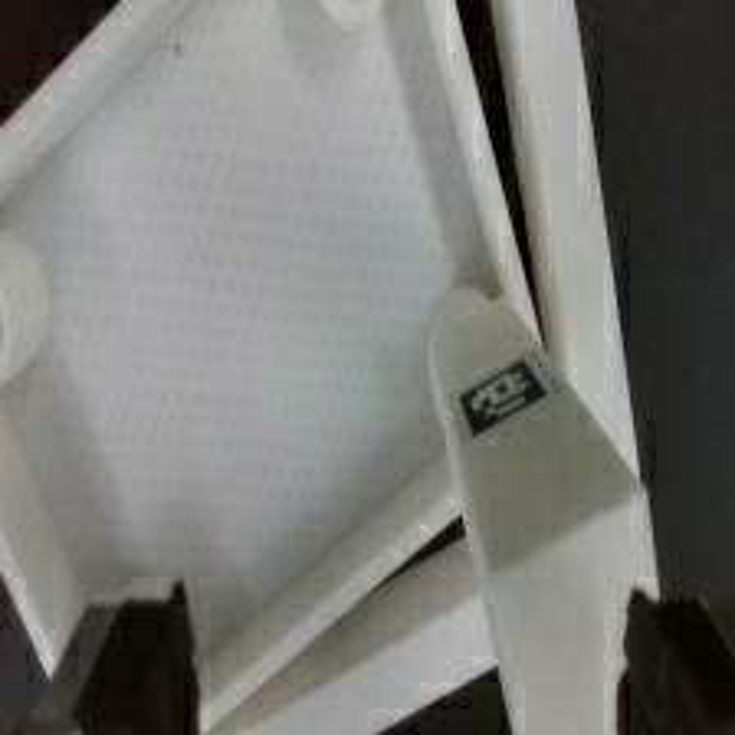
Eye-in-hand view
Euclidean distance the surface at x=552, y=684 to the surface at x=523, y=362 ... 2.4 in
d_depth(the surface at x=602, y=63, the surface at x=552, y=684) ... 4.1 in
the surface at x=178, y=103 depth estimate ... 8.1 in
